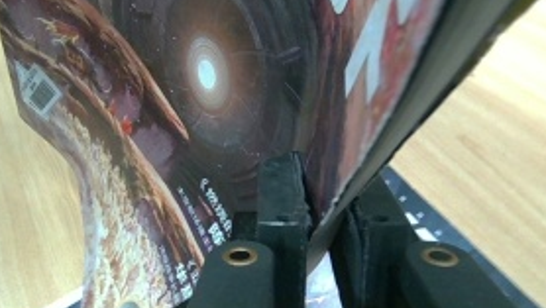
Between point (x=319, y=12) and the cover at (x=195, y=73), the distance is seven centimetres.
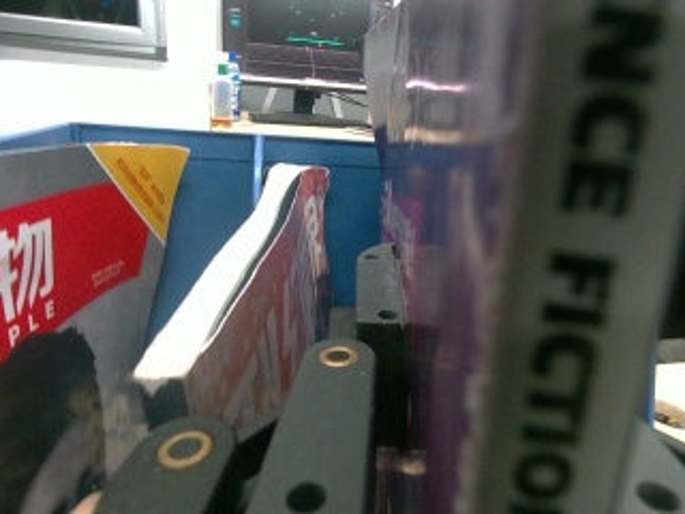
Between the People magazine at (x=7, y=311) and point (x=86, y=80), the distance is one hundred thirty-one centimetres.
